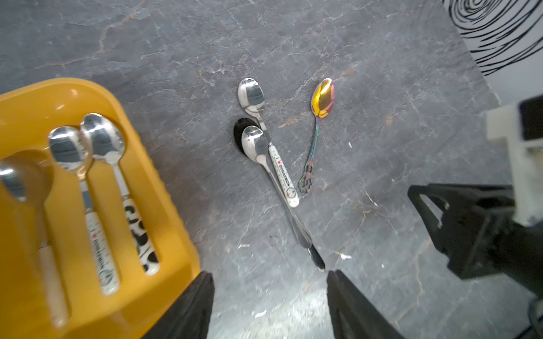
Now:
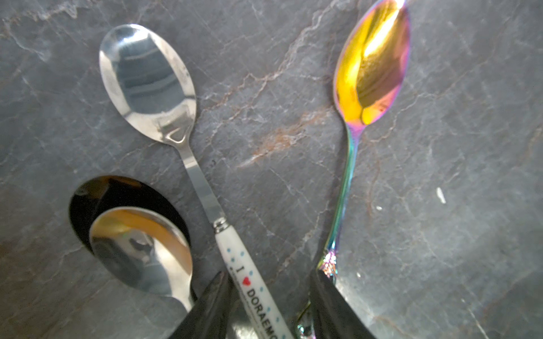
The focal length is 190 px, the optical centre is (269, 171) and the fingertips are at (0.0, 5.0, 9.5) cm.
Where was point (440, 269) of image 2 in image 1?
[351, 170]
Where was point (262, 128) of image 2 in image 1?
[286, 115]
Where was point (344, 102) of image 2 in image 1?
[314, 109]
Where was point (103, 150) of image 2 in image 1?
[231, 117]
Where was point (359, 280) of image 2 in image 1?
[321, 171]
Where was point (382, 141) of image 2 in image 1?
[328, 124]
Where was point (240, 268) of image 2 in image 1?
[277, 158]
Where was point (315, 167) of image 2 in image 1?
[305, 130]
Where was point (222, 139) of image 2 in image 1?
[272, 118]
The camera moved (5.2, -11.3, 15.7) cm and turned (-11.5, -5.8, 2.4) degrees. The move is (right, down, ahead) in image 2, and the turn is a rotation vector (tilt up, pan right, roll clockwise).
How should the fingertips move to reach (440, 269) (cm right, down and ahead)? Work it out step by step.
In image 1: (351, 170)
Lens distortion: small
Corrected for the turn = (351, 170) rotated by (11.5, 5.8, -2.4) degrees = (376, 126)
Disparity in y = 126 - 269 = -143 px
Pixels from centre = 126 - 171 = -45 px
Depth = (focal length * move down - pixels from centre * move ahead) / disparity = (190 * (-11.3) - (-45) * 15.7) / (-143) = (-2147 - (-706.5)) / (-143) = -1440.5 / (-143) = 10.1 cm
Right of the camera ~ 9.1 cm
Down from the camera ~ 4.9 cm
Offset = (right, down, depth) - fingertips = (9.1, 4.9, 10.1) - (0.0, 5.0, 9.5) = (9.1, -0.1, 0.6) cm
Would closing now pinch that exact spot? no
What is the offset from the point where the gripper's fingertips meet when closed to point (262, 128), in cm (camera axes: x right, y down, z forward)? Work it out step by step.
In image 1: (286, 115)
Lens distortion: small, but non-square pixels can throw off triangulation
Estimated depth ~ 10.2 cm
Right of the camera = (x - centre x) * depth / focal length = (262 - 269) * 10.2 / 190 = -0.4 cm
Down from the camera = (y - centre y) * depth / focal length = (128 - 171) * 10.2 / 190 = -2.3 cm
Offset = (right, down, depth) - fingertips = (-0.4, -2.3, 10.2) - (0.0, 5.0, 9.5) = (-0.4, -7.3, 0.7) cm
Would closing now pinch that exact spot? no
